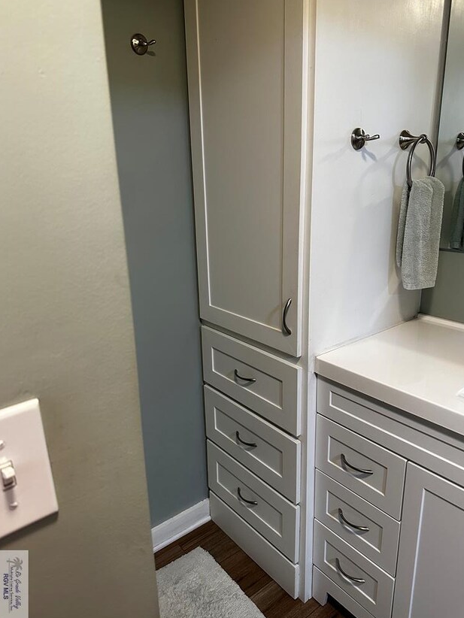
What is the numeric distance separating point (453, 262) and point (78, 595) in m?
1.44

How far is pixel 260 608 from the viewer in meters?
1.49

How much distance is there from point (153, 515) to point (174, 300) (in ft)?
2.85

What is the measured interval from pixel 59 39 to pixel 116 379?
0.33 m

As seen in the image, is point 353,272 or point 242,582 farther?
point 242,582

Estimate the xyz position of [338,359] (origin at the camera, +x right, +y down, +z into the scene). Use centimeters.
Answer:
(30, 14, 122)

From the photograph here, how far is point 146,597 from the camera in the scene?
1.82 feet

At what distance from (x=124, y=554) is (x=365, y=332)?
41.8 inches

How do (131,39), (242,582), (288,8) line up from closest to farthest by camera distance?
(288,8)
(131,39)
(242,582)

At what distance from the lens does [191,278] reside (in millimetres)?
1583

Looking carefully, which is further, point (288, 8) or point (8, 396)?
point (288, 8)

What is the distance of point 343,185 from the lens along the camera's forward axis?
1.18 meters

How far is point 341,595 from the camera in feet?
4.52

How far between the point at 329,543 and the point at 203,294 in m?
0.93

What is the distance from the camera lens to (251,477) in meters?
1.57

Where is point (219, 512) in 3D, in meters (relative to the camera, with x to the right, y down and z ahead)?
(-0.05, 0.85, 1.81)

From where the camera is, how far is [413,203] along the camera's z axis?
1282mm

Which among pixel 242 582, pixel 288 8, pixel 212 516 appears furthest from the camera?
pixel 212 516

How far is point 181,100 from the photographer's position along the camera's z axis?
4.63 feet

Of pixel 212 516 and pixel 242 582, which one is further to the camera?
pixel 212 516

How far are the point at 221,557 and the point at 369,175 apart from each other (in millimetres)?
1498

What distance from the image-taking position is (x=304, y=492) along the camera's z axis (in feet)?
4.53

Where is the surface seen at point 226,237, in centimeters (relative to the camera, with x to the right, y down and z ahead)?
(-2, -23, 139)
